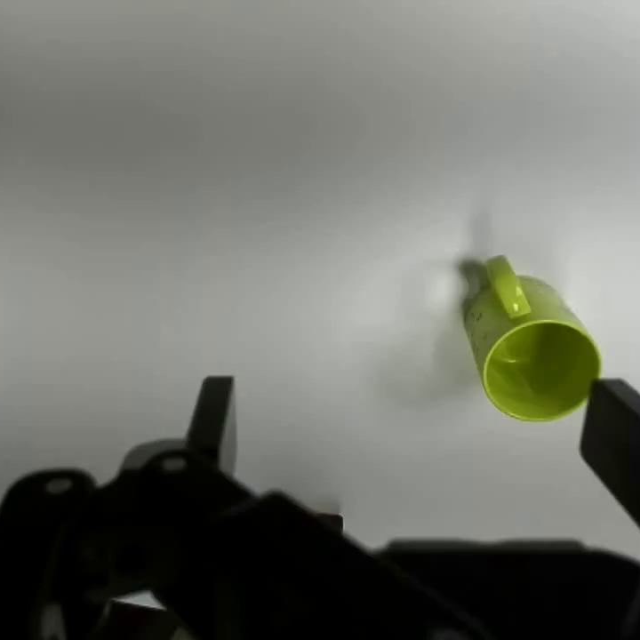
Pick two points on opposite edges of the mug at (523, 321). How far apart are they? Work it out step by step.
Actual span ≈ 13.2 cm
Edge pixels: (500, 255), (558, 419)
Span in the image = sqrt((558 - 500)^2 + (419 - 255)^2) = 174 px
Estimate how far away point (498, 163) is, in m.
0.51
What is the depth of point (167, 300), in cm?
59.7
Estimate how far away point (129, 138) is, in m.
0.54
